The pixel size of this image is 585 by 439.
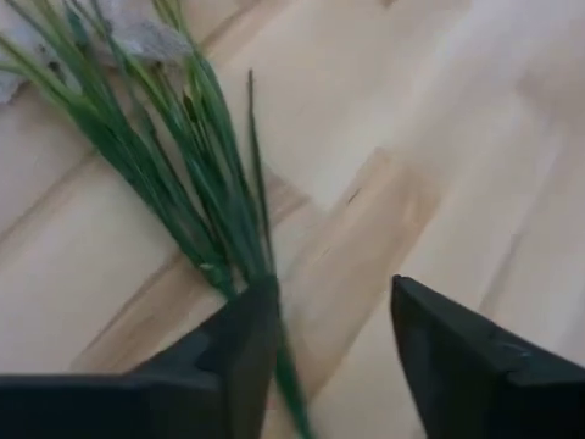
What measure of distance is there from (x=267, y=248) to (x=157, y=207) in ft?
0.159

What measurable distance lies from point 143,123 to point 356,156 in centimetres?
9.9

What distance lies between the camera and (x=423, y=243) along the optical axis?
18.9 centimetres

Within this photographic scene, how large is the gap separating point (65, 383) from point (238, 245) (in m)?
0.130

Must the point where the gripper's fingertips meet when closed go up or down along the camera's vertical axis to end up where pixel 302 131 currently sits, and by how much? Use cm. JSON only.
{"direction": "up", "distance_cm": 6.3}

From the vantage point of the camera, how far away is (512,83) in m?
0.228

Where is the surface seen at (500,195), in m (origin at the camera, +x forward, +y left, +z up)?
(0.205, -0.109, 0.013)

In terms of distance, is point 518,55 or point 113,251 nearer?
point 113,251

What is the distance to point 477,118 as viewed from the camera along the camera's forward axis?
0.707ft

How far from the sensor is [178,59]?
0.595 feet

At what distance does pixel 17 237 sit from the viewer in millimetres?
154

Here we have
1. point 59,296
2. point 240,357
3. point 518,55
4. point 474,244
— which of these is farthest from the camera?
point 518,55

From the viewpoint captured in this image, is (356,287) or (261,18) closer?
(356,287)

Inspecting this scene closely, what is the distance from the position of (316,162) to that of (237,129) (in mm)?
40

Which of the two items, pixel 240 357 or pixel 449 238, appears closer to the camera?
pixel 240 357

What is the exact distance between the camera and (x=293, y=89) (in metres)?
0.199

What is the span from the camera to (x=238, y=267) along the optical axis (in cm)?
16.7

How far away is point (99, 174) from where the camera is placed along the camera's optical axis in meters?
0.165

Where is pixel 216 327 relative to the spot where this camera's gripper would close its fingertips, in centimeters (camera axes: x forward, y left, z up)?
(-3.5, 2.6, 0.0)

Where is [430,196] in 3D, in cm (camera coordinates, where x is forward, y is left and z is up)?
(19.7, -6.9, 1.1)

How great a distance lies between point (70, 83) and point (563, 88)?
270 millimetres

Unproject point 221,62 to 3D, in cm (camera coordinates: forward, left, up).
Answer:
(19.2, 3.5, 7.6)

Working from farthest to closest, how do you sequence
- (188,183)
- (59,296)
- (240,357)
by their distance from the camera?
(188,183) → (59,296) → (240,357)

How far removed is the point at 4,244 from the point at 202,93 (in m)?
0.101

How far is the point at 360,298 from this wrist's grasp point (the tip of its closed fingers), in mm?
71

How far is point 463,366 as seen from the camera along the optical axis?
67mm

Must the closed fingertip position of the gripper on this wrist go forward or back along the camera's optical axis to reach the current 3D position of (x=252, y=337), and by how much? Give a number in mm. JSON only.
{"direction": "back", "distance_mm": 37}
